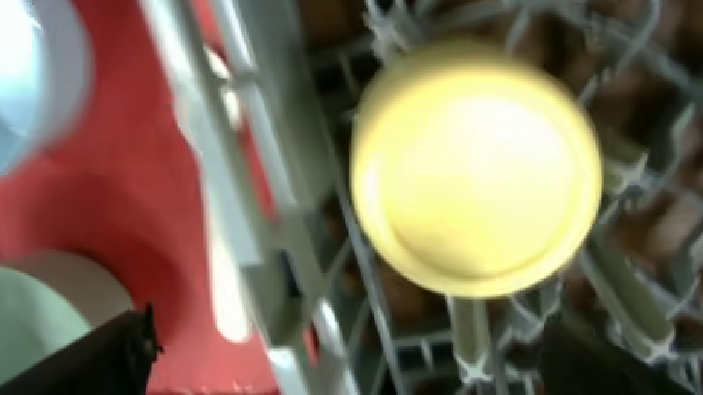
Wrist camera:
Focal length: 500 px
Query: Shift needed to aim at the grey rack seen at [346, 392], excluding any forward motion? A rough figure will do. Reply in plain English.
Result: Just 0 cm right and 9 cm down.
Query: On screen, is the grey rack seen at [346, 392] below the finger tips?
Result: Yes.
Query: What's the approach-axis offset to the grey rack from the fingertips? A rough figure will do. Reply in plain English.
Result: 6 cm ahead.
